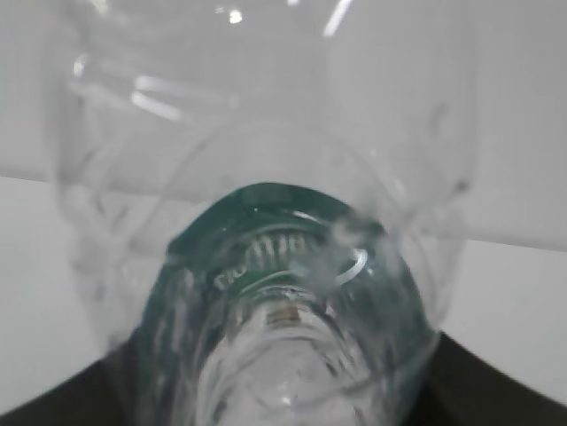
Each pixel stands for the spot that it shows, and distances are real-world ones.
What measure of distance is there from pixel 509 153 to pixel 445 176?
7.2 centimetres

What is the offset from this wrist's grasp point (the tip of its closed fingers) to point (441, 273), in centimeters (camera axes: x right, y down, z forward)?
(17.2, 5.8, 35.7)

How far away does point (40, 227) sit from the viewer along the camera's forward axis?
0.529m

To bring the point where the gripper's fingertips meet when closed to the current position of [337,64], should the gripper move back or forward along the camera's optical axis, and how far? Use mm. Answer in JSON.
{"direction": "forward", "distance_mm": 281}

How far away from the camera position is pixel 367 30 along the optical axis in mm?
387

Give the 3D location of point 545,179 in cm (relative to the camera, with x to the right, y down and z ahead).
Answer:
(29.3, -2.0, 49.5)

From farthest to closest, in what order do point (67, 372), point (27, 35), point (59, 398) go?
point (27, 35) > point (67, 372) > point (59, 398)

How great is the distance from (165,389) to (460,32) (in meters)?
0.440

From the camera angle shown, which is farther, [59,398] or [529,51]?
[529,51]

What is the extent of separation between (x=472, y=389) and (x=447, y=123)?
43.9 centimetres

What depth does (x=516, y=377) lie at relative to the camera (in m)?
0.363

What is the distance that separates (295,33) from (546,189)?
34.0 centimetres

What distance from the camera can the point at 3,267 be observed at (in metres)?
0.461

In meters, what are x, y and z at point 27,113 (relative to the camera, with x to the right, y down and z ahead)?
(-0.335, -0.109, 0.571)

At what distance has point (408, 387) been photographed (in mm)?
77

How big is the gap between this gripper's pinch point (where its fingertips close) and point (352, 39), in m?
0.322

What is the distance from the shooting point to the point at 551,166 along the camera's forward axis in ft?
1.593

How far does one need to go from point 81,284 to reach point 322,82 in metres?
0.311

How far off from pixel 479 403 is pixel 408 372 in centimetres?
1.5

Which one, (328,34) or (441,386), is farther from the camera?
(328,34)

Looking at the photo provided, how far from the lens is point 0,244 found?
0.496 m

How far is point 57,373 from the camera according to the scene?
35.0 cm

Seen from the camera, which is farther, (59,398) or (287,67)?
(287,67)

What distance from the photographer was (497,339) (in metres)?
0.400

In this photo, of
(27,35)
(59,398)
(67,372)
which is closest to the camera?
(59,398)

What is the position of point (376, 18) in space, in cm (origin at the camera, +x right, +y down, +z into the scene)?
(7.9, -15.6, 38.2)

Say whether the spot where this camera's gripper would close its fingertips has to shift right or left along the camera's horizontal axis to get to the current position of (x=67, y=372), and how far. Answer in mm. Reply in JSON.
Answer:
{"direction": "left", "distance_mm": 173}
